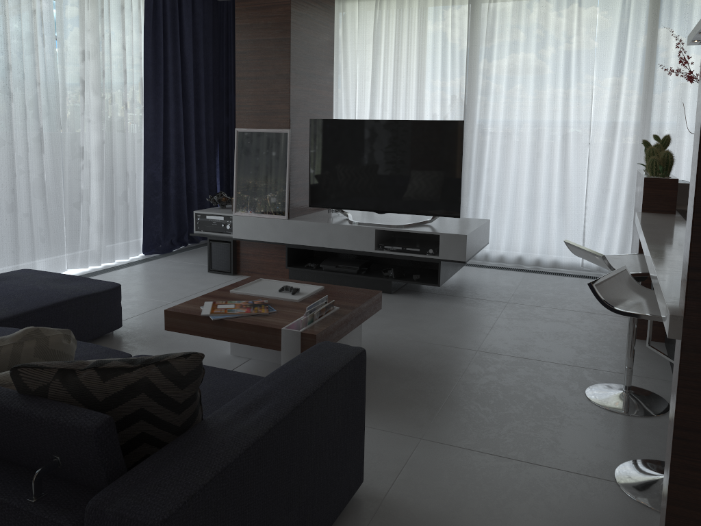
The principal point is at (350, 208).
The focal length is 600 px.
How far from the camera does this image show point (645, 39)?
4990 mm

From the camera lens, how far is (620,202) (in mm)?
5186

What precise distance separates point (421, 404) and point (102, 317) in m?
1.85

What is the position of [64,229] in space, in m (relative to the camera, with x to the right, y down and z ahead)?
(-2.29, 0.17, 4.85)

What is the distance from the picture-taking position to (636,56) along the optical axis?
16.5 feet

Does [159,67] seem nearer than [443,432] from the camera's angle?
No

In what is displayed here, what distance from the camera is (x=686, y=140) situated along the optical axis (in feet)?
16.3

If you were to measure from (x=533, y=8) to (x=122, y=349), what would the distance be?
4.32 meters

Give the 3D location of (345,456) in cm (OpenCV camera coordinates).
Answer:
(-2, 75, 184)

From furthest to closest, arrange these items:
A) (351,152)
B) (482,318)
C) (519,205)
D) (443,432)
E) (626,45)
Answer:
(519,205)
(626,45)
(351,152)
(482,318)
(443,432)

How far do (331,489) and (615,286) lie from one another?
118 centimetres

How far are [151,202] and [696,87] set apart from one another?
483cm

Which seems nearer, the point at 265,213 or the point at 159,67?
the point at 265,213

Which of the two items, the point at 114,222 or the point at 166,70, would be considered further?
the point at 166,70

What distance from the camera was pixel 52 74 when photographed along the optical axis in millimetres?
4646

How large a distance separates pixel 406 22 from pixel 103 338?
3964 millimetres

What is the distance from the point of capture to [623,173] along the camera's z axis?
5.15 meters

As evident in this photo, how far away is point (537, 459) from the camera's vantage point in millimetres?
2239

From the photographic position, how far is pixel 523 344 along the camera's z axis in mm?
3467

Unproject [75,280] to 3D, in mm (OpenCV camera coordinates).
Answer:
(-1618, 420, 3559)

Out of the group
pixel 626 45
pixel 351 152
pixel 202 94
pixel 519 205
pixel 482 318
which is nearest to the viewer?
pixel 482 318

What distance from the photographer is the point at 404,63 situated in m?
5.84

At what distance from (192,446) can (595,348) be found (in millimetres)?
2760
